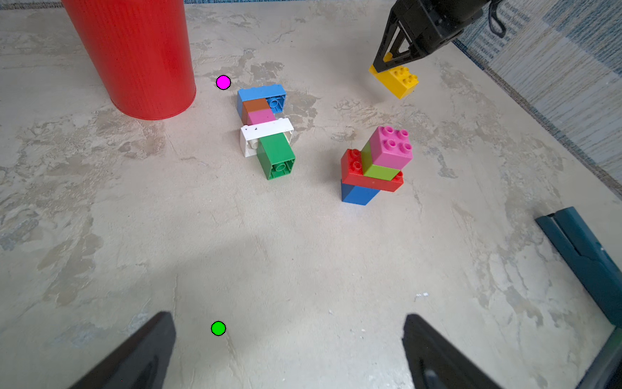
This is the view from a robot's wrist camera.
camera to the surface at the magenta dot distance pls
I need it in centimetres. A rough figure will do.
It's roughly 35 centimeters from the lens.

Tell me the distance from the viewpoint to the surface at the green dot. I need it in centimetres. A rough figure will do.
Looks like 21 centimeters.

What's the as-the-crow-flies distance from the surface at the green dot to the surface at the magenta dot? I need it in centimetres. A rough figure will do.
I get 31 centimeters.

